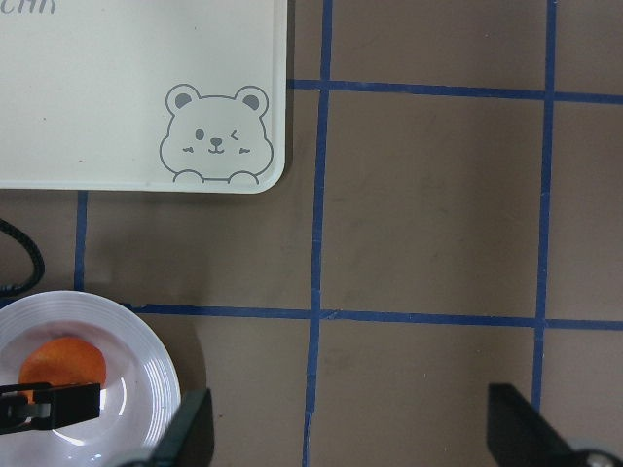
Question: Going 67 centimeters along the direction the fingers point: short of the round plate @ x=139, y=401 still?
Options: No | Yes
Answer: No

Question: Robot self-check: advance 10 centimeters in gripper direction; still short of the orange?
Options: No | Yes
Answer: Yes

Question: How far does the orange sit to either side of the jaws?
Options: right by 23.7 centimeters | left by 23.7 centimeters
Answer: left by 23.7 centimeters

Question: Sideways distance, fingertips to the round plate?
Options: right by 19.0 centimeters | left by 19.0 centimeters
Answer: left by 19.0 centimeters

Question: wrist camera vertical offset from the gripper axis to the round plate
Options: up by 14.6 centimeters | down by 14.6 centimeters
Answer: down by 14.6 centimeters

